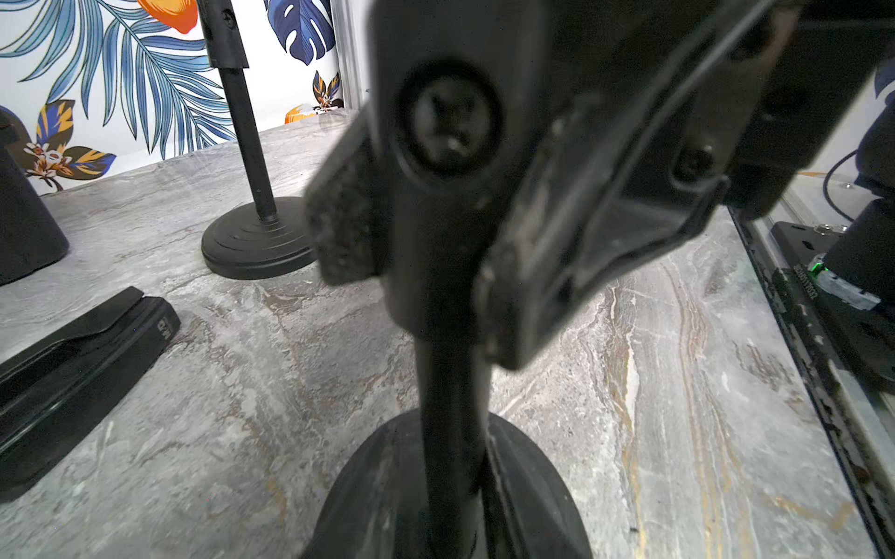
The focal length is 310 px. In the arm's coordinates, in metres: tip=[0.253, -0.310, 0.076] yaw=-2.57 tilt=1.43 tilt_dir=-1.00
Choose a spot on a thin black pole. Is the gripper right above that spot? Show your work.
Thin black pole: pixel (234, 86)
Spot straight below the gripper: (439, 528)
Gap right in the image ≈ -0.154 m
Gap up in the image ≈ 0.211 m
Image right, in the arm's axes = (cos(yaw), sin(yaw)) = (cos(-2.57), sin(-2.57)) = (-0.841, -0.541)
Image up, in the arm's axes = (-sin(yaw), cos(yaw)) = (0.541, -0.841)
Move = gap right × image right + gap up × image up = -0.154 × (-0.841, -0.541) + 0.211 × (0.541, -0.841) = (0.244, -0.094) m
Target = tip + move = (0.253, -0.310) + (0.244, -0.094) = (0.497, -0.404) m
Distance to move = √(0.244² + (-0.094)²) = 0.261 m
Lined up (within 0.02 m)? 0.261 ≥ 0.02, so no
